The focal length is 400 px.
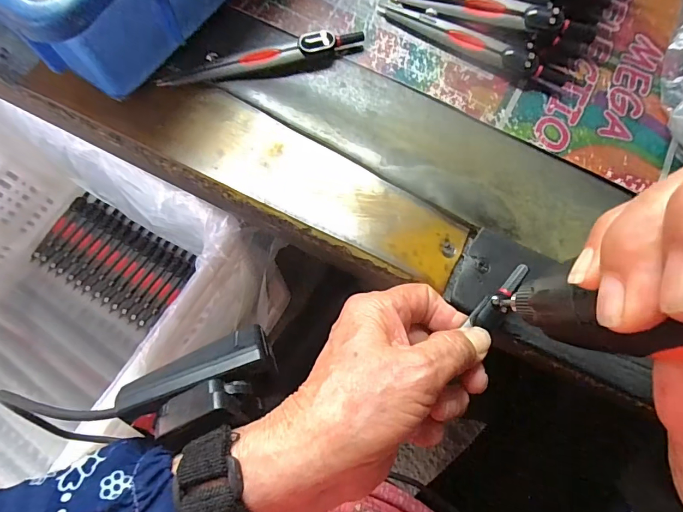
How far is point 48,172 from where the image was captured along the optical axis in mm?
535

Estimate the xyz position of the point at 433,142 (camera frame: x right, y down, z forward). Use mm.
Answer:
(58, -71, 255)

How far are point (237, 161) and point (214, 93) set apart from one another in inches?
2.00

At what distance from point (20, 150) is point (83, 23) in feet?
1.324

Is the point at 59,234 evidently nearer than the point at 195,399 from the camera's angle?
No

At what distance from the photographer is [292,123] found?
0.827ft

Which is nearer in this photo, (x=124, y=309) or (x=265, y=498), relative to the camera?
(x=265, y=498)

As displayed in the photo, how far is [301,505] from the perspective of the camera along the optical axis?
0.151 metres

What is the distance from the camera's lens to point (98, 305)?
558mm

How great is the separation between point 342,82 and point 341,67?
12 mm

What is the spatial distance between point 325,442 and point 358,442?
0.040 ft

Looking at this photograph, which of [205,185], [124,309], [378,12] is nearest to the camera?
[205,185]

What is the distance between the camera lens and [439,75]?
27.0cm

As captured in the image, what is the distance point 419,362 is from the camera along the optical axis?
0.165 metres

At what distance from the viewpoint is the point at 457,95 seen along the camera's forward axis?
266mm

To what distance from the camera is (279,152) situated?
0.248 m

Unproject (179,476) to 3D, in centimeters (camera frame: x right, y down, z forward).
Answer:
(-6.2, 8.5, 15.0)

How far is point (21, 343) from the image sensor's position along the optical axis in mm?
538

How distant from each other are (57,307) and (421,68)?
567mm

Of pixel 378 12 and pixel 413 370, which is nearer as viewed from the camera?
pixel 413 370

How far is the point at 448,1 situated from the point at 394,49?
0.046 metres

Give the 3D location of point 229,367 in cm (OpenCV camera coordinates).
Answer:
(-5.0, 5.0, 17.7)

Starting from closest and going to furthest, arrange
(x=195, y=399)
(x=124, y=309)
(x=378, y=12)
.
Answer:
(x=195, y=399), (x=378, y=12), (x=124, y=309)
